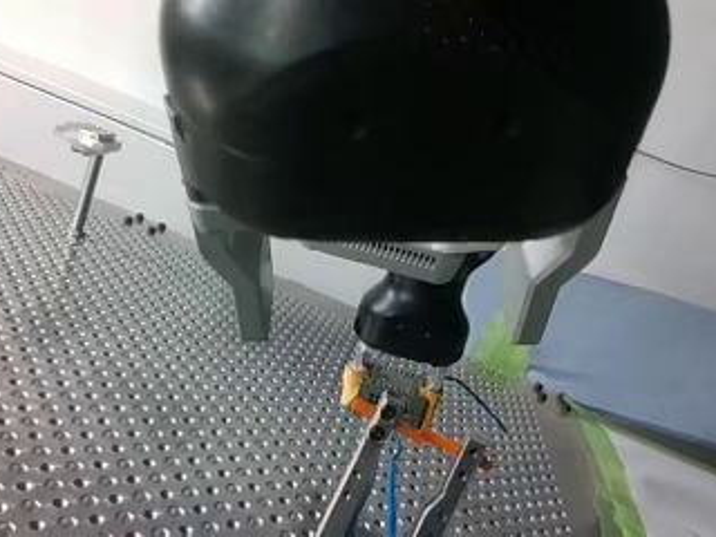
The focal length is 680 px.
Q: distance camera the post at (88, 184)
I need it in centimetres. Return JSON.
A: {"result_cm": 68.2}
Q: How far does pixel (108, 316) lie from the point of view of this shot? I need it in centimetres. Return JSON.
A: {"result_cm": 54.9}
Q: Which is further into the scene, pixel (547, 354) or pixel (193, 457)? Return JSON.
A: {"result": "pixel (547, 354)"}
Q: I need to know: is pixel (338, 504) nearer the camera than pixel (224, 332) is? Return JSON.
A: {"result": true}
